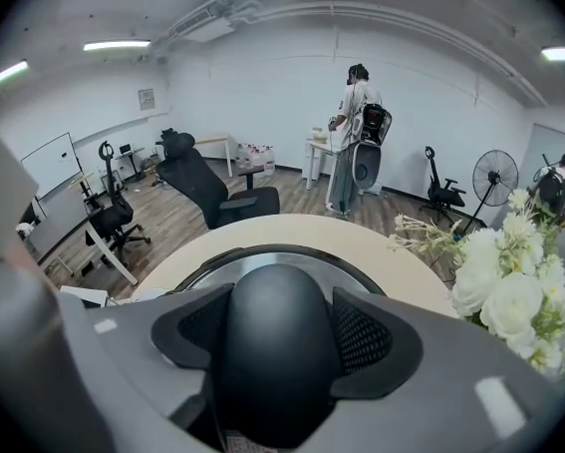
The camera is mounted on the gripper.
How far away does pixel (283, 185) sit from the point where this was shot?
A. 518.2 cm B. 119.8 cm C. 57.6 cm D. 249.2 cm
D.
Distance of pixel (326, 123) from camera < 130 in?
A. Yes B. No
A.
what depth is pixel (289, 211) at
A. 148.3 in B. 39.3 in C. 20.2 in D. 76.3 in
D.
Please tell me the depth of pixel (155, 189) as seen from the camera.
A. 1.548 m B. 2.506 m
B.
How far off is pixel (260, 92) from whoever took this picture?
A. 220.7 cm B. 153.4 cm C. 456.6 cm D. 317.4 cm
A.
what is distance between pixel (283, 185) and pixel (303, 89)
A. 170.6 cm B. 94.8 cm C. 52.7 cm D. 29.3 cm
A.
